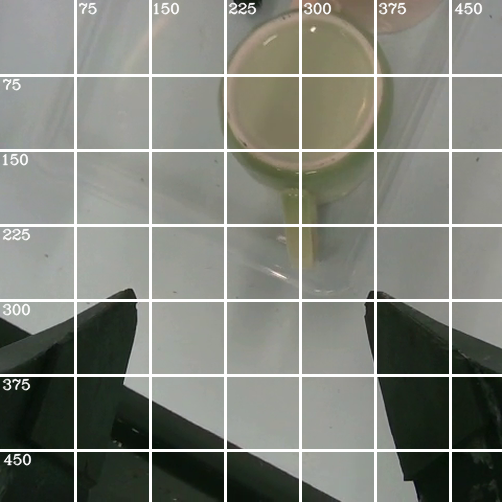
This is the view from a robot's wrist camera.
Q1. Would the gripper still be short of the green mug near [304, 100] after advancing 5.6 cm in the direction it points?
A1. Yes.

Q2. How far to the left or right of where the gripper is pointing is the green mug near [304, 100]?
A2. Roughly 2.5 cm to the right.

